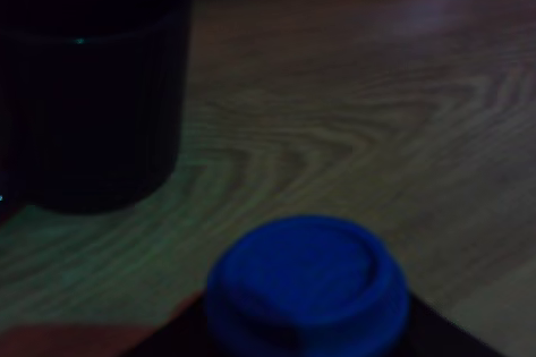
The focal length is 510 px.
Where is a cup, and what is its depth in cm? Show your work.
Location: (306, 299)
Endpoints: (207, 320), (406, 320)
Span in pixels = 406 − 207 = 199 px
Actual span ≈ 3.4 cm
Depth = focal length × actual span / span in pixels = 510 × 3.4 / 199 = 8.7 cm
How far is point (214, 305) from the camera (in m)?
0.087
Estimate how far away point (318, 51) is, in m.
0.319
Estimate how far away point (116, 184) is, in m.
0.209
